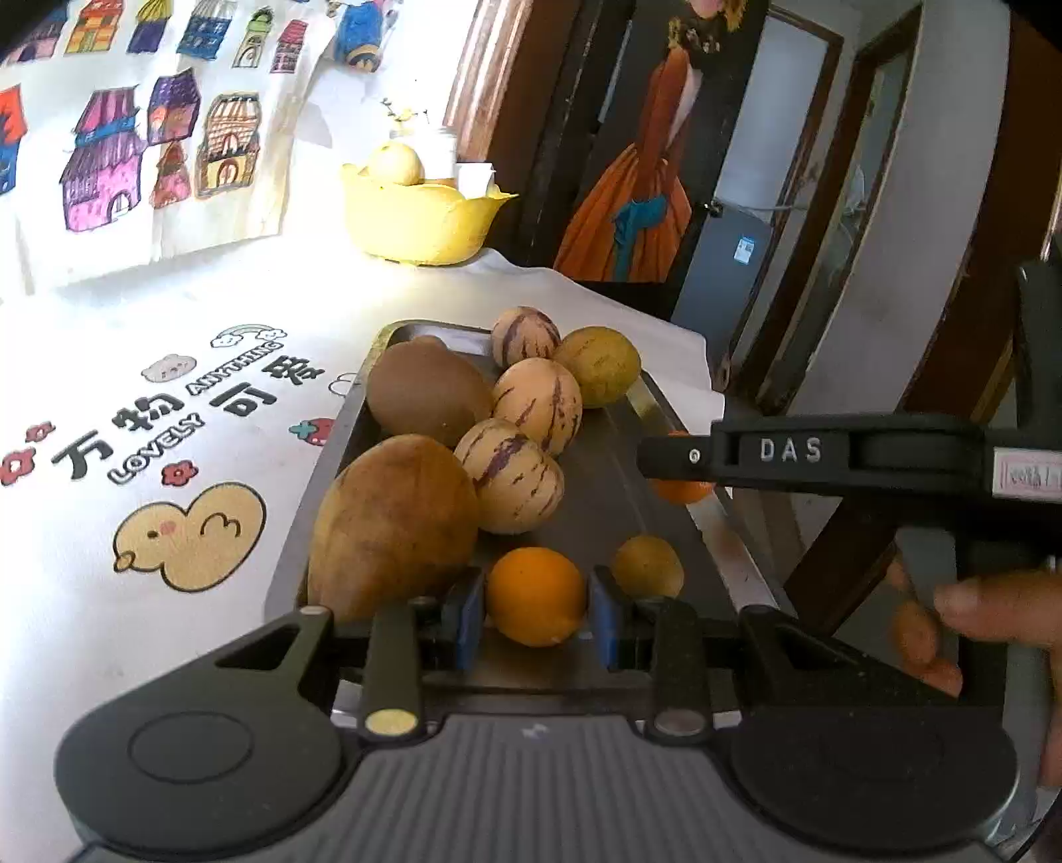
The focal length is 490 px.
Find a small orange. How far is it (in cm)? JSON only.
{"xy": [536, 591], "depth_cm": 13.4}
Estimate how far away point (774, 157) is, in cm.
183.1
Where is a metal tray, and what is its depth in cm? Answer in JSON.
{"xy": [610, 504], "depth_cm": 24.4}
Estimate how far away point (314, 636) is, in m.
0.08
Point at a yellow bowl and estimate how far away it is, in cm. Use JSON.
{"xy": [429, 223], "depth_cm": 45.9}
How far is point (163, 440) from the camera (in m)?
0.19
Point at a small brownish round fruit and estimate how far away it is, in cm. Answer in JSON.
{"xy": [522, 334], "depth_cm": 31.5}
